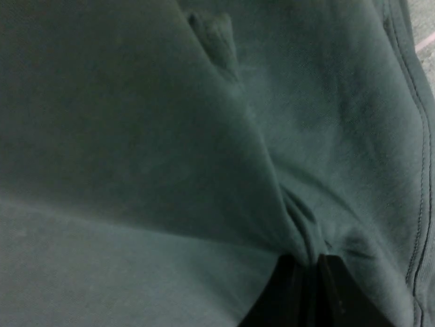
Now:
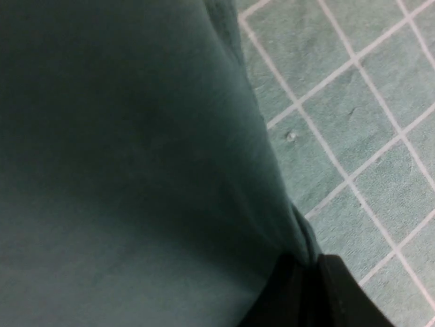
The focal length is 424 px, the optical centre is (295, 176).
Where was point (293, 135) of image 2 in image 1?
out of view
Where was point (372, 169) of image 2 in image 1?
out of view
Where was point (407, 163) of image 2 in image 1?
out of view
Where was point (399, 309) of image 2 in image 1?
out of view
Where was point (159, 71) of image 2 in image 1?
out of view
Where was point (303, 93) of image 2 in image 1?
out of view
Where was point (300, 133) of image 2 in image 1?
out of view
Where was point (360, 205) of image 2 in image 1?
out of view
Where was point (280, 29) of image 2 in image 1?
out of view
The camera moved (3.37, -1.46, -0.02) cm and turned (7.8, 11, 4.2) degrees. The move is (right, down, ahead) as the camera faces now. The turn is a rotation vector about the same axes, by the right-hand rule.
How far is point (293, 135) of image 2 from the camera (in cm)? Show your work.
Same point in image 1: out of view, so can't triangulate
Depth ≈ 20.1 cm
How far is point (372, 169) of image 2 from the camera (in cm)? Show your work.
Same point in image 1: out of view, so can't triangulate
Depth ≈ 21.7 cm
